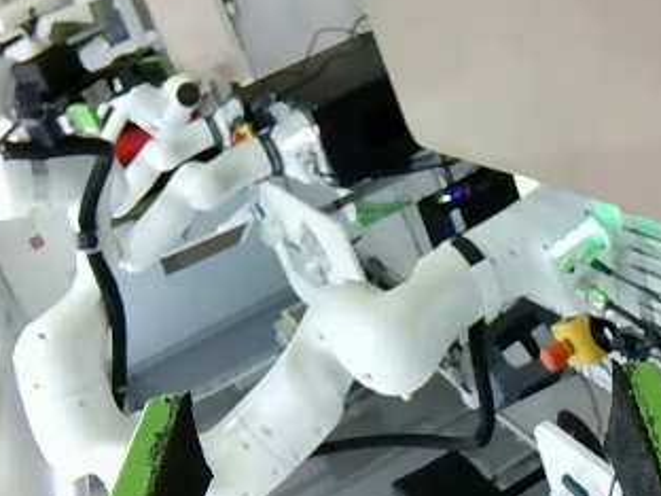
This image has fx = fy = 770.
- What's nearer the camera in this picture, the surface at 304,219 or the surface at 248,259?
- the surface at 304,219
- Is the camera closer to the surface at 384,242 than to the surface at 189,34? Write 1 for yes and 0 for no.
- 0
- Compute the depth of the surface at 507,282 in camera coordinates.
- 0.97 meters
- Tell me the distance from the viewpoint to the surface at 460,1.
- 0.79 meters
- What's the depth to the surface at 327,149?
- 2.01 meters
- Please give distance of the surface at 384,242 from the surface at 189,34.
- 1.82 meters
